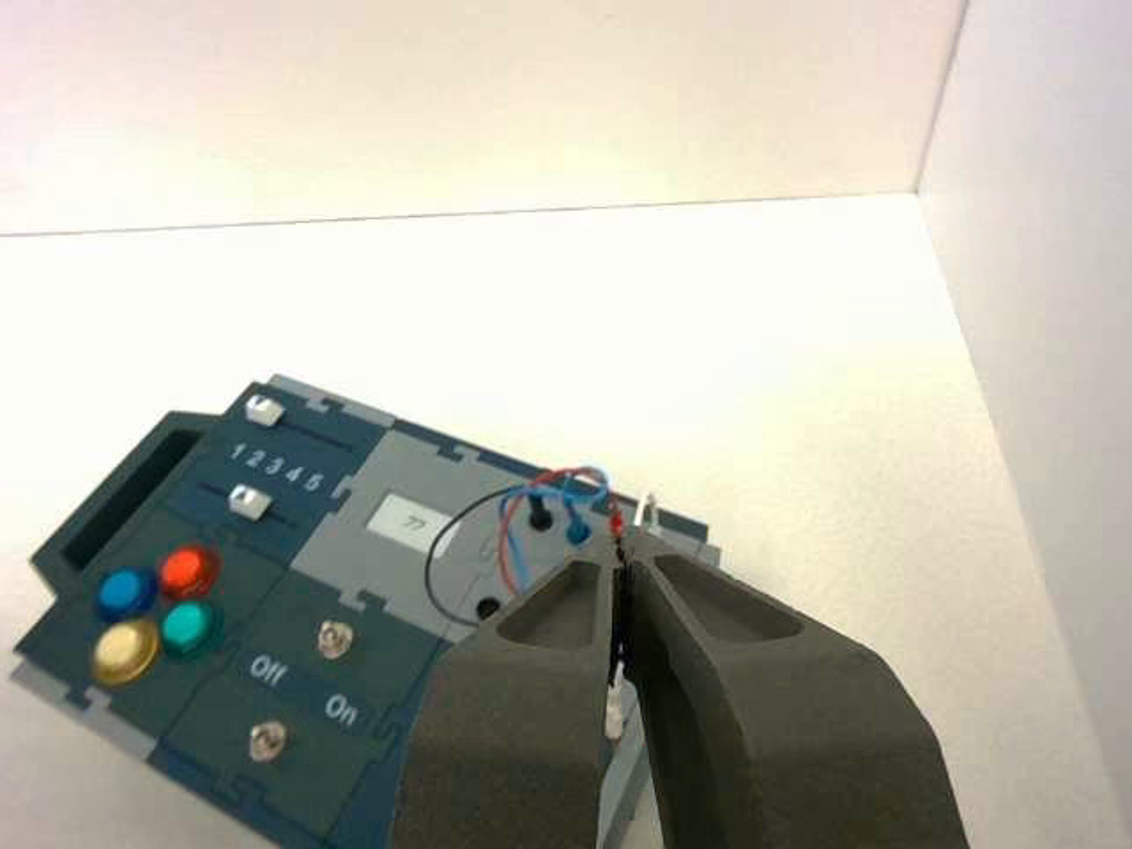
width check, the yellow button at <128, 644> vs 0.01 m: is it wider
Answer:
yes
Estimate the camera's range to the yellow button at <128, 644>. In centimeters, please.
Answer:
38
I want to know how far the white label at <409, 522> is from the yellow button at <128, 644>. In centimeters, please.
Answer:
15
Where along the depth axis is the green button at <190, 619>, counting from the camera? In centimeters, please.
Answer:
38
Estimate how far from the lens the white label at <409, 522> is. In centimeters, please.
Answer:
41
